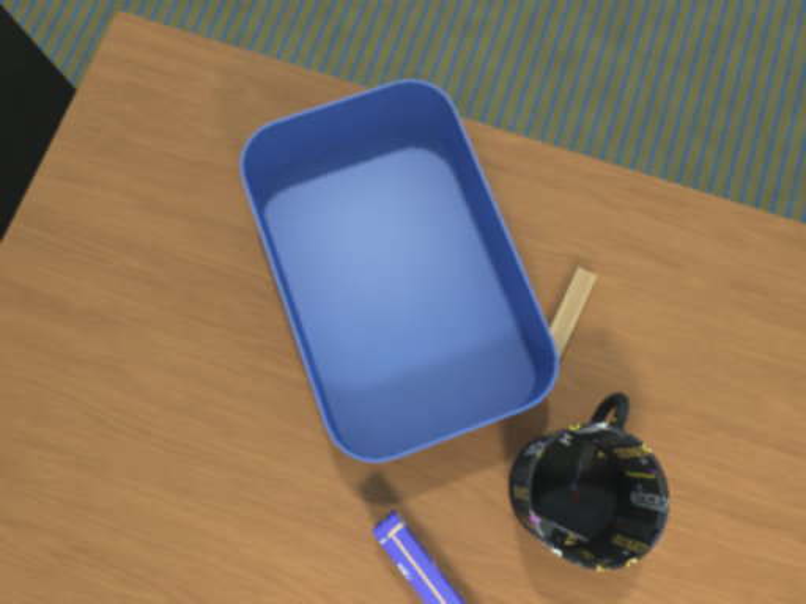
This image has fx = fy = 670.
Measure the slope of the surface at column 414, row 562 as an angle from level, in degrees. 1°
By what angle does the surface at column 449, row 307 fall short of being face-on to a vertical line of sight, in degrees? 0°
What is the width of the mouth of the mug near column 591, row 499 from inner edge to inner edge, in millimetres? 89 mm
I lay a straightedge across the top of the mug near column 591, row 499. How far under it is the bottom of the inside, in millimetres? 94 mm
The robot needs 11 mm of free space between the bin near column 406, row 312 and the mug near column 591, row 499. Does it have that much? Yep
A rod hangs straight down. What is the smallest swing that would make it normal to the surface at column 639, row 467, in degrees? 88°
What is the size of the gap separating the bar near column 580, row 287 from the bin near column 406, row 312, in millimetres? 4 mm
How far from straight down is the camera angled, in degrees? 13°
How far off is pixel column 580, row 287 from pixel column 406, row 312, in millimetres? 145 mm
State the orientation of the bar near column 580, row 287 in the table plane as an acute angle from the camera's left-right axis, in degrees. 63°
